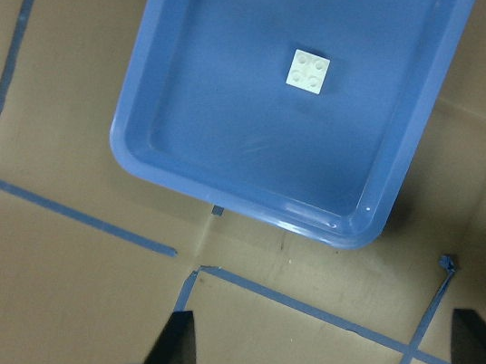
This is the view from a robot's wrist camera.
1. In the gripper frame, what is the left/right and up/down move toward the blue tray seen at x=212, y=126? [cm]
9.2 centimeters left; 6.6 centimeters up
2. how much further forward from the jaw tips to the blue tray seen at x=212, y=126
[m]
0.257 meters
